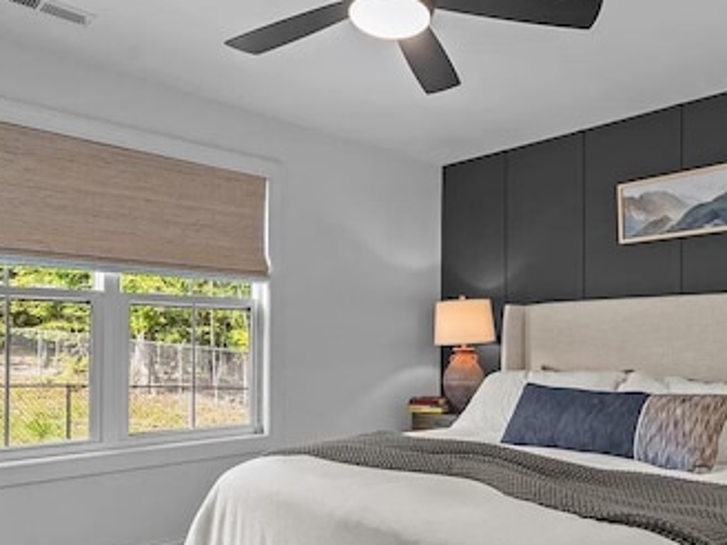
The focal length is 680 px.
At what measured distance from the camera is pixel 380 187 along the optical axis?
4813 millimetres

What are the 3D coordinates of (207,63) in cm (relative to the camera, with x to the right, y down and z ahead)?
(-72, -100, 360)

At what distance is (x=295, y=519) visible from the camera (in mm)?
2189

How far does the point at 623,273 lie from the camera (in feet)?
12.7

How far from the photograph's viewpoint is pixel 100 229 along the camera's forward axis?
3.66 m

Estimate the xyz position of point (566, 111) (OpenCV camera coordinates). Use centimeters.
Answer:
(120, -94, 393)

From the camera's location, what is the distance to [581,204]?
416 cm

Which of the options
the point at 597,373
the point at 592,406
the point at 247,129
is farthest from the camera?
the point at 247,129

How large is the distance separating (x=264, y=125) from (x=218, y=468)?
202cm

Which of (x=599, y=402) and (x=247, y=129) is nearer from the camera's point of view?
(x=599, y=402)

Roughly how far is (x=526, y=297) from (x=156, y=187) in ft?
7.54

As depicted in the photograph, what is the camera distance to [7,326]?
3554 millimetres

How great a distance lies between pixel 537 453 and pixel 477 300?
6.23ft

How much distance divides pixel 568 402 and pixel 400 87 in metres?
1.88

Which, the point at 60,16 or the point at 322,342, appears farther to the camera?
the point at 322,342

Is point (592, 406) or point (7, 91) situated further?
point (7, 91)

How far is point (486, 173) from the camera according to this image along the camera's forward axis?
4817mm

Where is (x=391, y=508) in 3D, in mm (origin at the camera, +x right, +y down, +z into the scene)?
(84, 686, 1932)

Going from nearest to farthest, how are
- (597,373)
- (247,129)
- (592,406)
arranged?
(592,406)
(597,373)
(247,129)

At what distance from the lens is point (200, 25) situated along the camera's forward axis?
3186 millimetres

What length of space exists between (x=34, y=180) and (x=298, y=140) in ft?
4.93

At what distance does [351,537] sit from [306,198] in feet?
9.14

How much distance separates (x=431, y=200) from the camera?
5.12 meters
